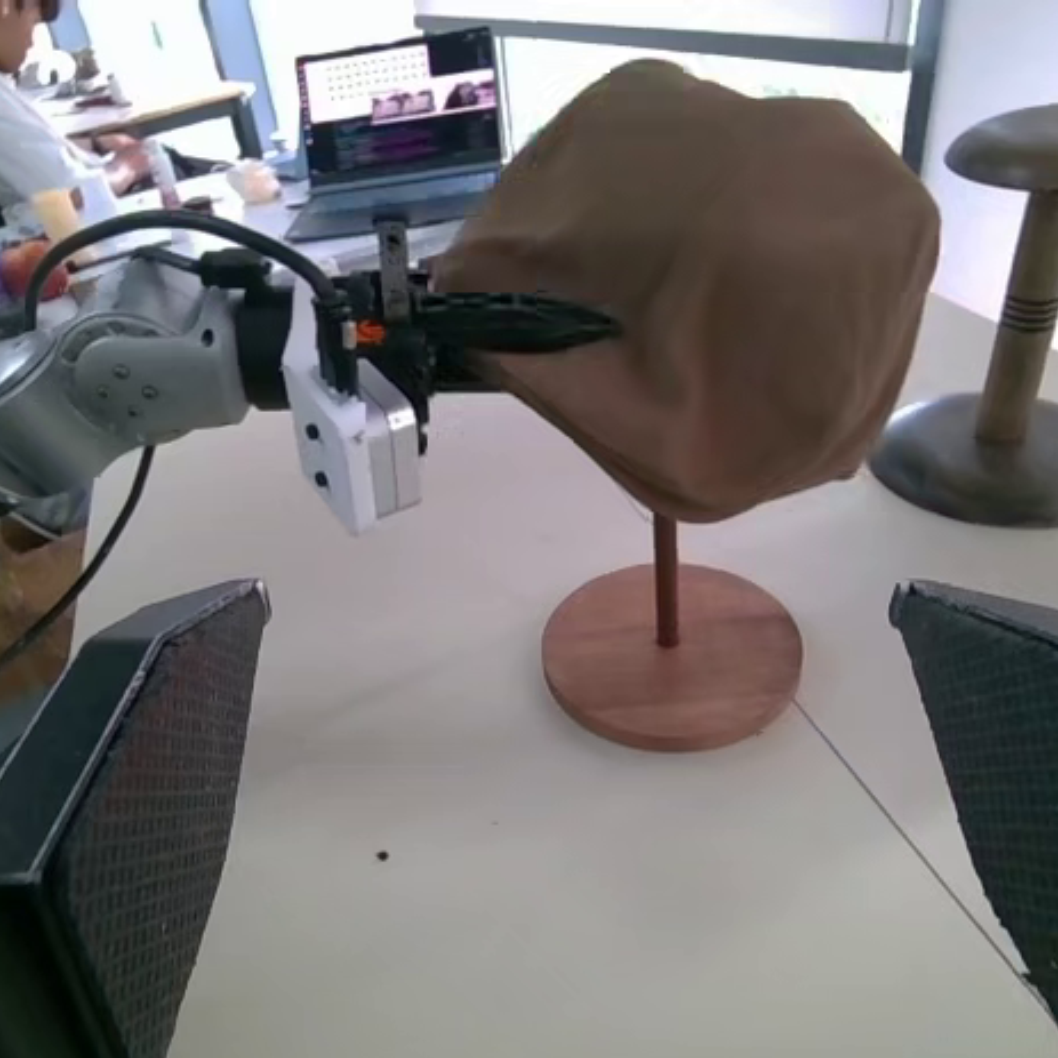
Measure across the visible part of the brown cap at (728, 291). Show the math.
Real span ≈ 19.0 cm
Opposite edges: (537, 135), (886, 420)
Apparent span = sqrt((886 - 537)^2 + (420 - 135)^2) = 451 px
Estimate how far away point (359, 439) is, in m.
0.314
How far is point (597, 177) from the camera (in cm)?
36.3
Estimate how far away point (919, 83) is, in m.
1.003
